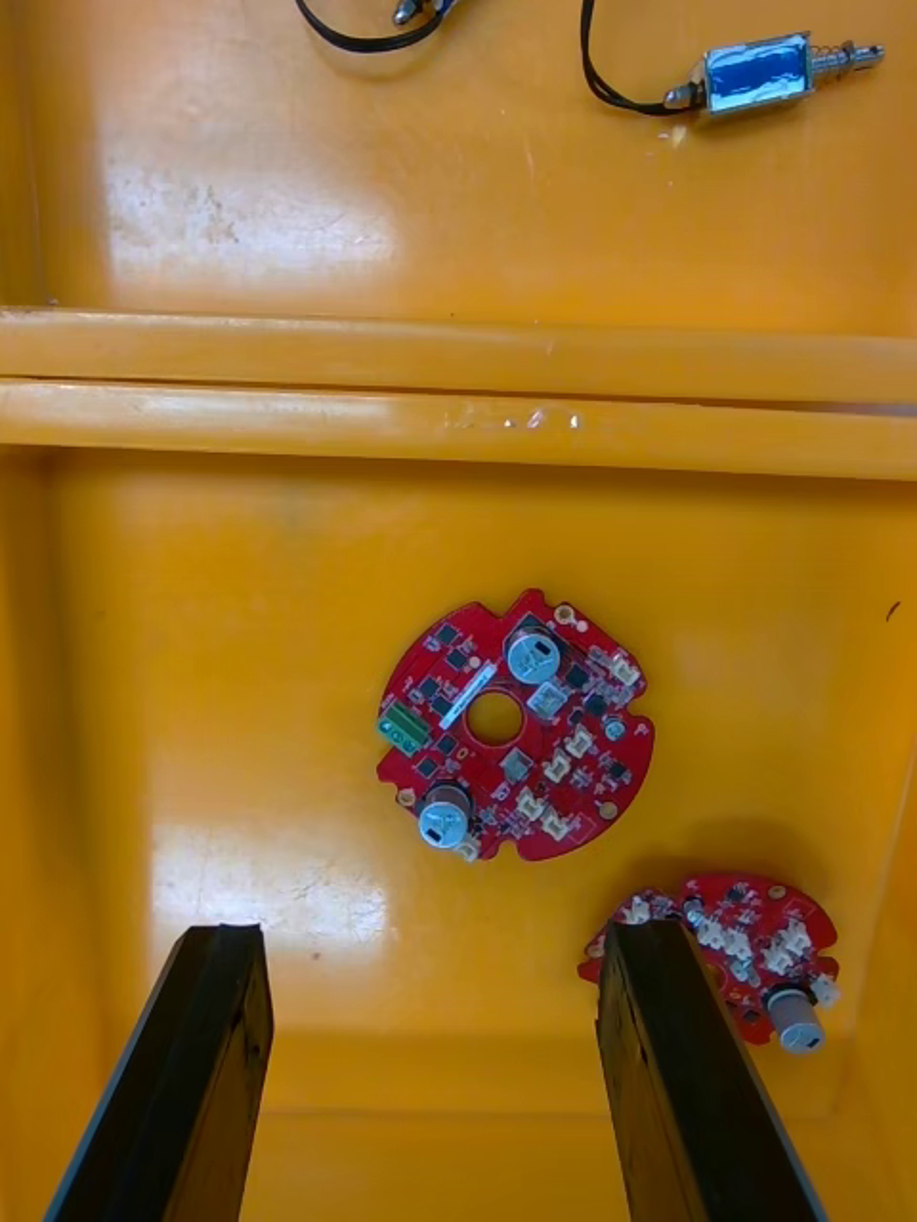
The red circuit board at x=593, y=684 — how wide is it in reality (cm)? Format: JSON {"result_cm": 9.0}
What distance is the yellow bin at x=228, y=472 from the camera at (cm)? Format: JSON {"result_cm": 23.9}
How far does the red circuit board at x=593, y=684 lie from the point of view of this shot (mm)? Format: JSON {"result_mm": 248}
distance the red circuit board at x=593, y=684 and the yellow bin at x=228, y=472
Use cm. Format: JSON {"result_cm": 13.7}
